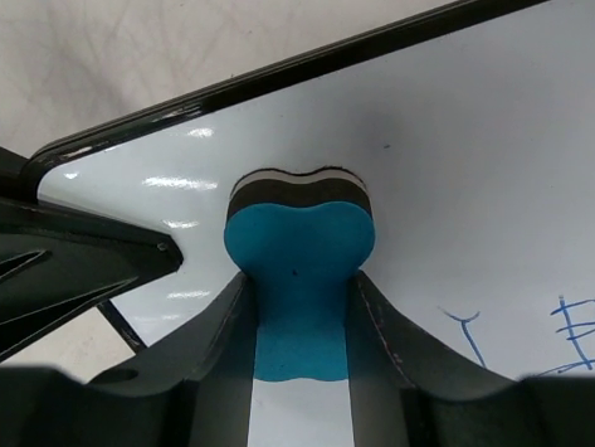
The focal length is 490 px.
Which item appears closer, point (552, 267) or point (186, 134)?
point (186, 134)

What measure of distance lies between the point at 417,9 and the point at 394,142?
17.3cm

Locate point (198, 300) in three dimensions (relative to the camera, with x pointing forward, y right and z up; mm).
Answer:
(168, -34, -26)

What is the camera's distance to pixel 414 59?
0.119m

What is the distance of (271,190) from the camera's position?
132mm

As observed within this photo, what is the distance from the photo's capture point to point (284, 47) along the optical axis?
0.933 ft

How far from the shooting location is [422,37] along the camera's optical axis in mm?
115

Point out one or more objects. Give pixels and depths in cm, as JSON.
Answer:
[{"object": "blue eraser", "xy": [301, 249], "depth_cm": 13.7}, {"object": "whiteboard", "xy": [505, 169], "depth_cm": 13.9}]

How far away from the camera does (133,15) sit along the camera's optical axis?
29.9 centimetres

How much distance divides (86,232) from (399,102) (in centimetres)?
9.3

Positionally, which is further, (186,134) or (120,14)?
(120,14)

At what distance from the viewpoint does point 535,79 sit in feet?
0.404

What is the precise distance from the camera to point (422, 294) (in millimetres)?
168

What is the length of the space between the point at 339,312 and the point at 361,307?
38mm

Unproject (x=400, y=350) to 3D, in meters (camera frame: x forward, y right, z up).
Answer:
(0.086, 0.018, -0.022)

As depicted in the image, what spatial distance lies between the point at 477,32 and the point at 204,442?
10.6 cm

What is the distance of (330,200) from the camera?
0.130 m

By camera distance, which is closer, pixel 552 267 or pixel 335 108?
pixel 335 108
